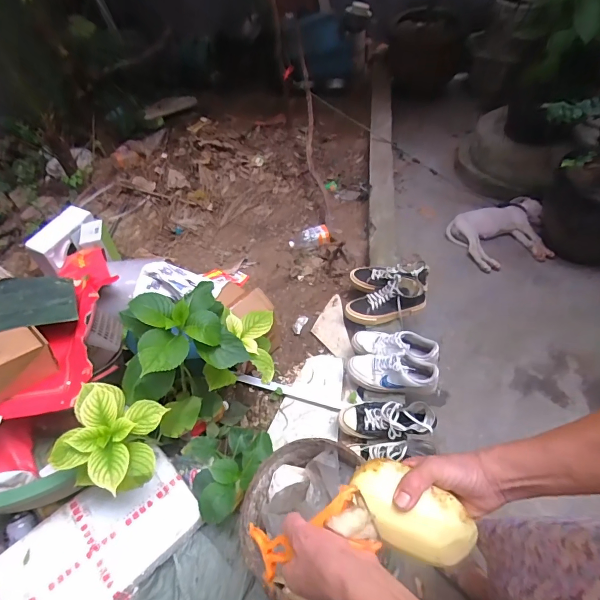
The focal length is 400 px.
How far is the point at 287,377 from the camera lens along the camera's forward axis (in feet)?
4.373

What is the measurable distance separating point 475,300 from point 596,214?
20.72 inches

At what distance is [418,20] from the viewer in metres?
2.163

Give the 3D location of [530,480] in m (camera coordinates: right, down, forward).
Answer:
(0.224, 0.176, 0.386)

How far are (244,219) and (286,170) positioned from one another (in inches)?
14.25

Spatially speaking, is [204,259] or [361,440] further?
[204,259]

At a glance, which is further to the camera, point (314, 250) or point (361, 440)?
point (314, 250)

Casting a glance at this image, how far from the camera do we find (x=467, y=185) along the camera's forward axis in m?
1.989

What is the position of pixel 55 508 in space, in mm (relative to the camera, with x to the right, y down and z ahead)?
(-630, 538, 1021)

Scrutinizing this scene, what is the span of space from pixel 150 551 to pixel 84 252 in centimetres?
94.9

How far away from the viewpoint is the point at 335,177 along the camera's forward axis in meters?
2.024

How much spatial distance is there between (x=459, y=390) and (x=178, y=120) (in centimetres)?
207.8

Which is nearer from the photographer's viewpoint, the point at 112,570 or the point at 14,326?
the point at 112,570

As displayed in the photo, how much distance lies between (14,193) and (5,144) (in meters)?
0.252

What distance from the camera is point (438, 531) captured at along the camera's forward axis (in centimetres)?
38.5

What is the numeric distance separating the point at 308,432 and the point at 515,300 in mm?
1037

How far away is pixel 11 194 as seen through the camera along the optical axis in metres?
2.006

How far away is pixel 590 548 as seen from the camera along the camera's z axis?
45.6 cm

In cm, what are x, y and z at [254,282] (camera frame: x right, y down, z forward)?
(-18.4, -7.3, 161.1)

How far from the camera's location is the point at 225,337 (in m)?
0.950

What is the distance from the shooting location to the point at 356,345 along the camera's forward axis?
1.268 meters

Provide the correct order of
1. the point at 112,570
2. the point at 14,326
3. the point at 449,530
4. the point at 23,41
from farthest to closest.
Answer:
the point at 23,41 → the point at 14,326 → the point at 112,570 → the point at 449,530

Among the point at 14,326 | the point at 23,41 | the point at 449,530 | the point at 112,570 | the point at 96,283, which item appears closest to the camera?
the point at 449,530
